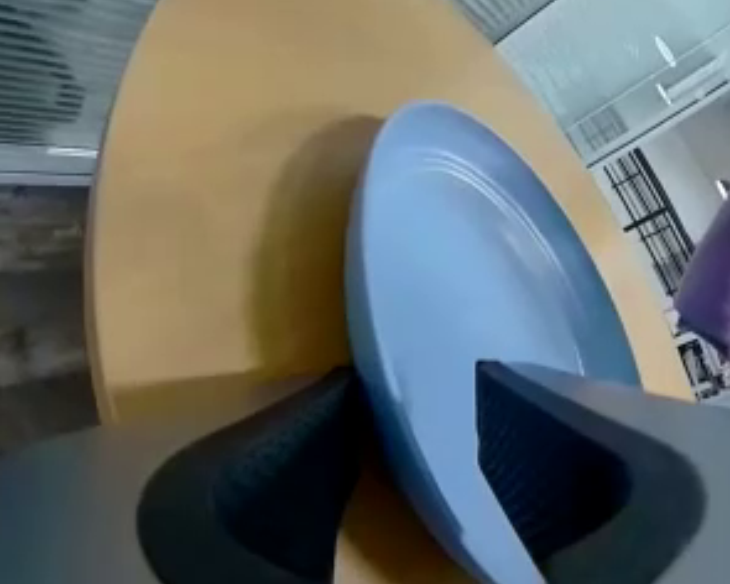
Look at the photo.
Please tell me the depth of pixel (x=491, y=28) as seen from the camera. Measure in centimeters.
66.4 cm

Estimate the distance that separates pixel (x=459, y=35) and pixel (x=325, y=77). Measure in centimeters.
40.3 cm

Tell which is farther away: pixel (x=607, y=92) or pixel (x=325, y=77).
Pixel (x=607, y=92)

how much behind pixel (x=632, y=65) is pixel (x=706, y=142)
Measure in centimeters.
228.2 cm

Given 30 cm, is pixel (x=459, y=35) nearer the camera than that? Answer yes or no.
No

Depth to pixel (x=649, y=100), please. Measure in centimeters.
160.1 cm

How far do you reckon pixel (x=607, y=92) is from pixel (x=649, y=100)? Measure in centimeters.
71.2 cm

